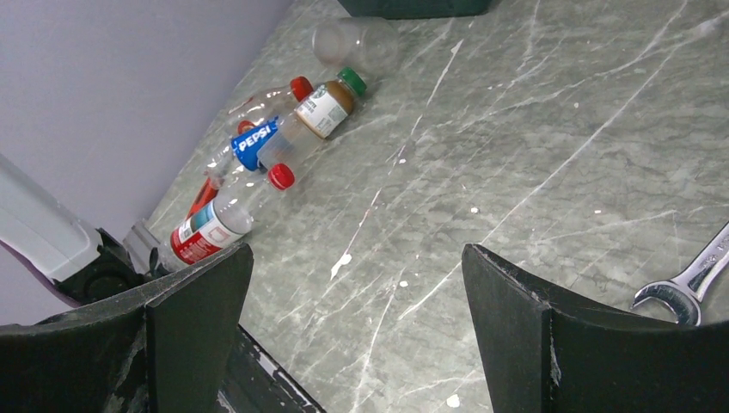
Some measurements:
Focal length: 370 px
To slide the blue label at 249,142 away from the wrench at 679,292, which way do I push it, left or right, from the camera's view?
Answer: left
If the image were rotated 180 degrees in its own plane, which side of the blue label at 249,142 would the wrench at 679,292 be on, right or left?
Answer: left
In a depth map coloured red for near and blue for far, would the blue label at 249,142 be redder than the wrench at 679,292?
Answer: no
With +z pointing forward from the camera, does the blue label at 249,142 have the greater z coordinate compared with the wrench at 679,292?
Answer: yes
